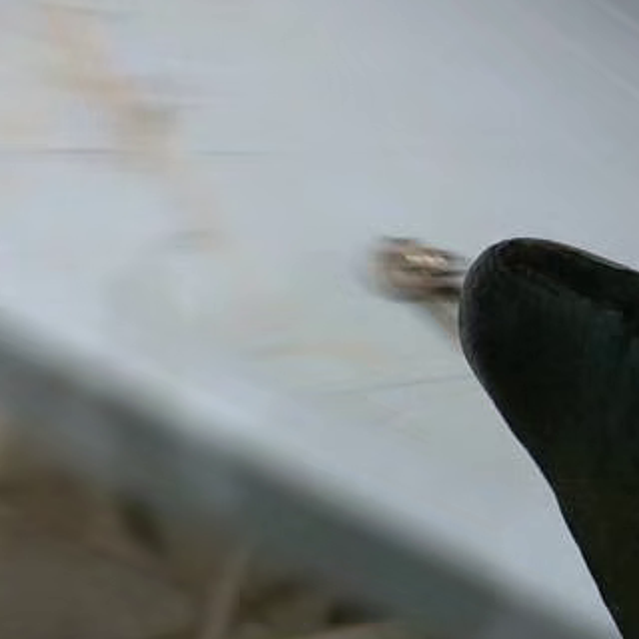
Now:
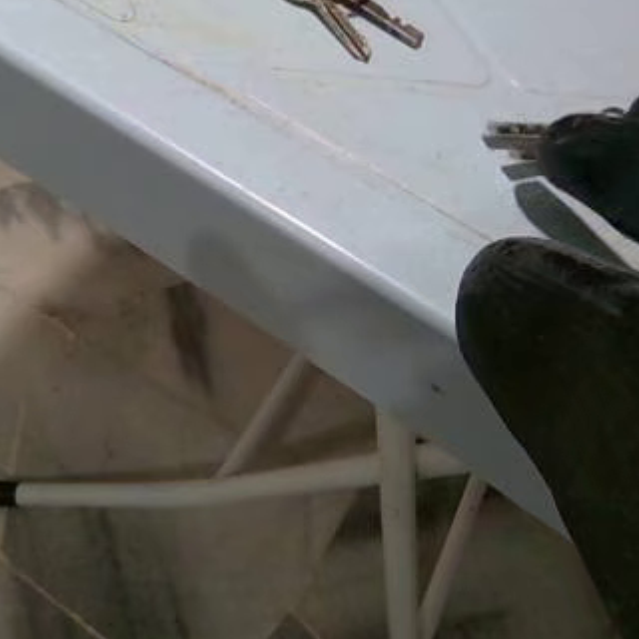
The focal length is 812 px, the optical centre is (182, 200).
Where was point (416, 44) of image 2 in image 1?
hidden
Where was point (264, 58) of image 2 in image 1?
[396, 356]
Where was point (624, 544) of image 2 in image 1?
on the gripper
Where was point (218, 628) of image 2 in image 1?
out of view
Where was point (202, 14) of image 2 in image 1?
[328, 314]
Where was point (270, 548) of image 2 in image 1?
out of view
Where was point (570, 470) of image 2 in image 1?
on the gripper
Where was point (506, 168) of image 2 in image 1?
hidden
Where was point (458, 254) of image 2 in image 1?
hidden
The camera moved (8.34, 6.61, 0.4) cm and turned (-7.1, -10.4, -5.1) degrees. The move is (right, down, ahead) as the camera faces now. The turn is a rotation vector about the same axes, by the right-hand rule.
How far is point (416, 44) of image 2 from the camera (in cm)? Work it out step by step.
Match in image 1: hidden, so can't triangulate
Depth ≈ 25.2 cm
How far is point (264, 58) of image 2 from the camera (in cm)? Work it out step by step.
Match in image 1: (396, 356)
Lens distortion: small
Without the rotation = (396, 356) rotated by (7.1, 10.4, 5.1) degrees = (546, 286)
Disparity in x = 546 − 264 = 282 px
Pixels from centre = 546 − 182 = 364 px
Depth = (focal length × move right − pixels from centre × move ahead) / disparity = (812 × 8.34 − 364 × 0.4) / 282 = (6772.08 − 145.6) / 282 = 6626.48 / 282 = 23.5 cm
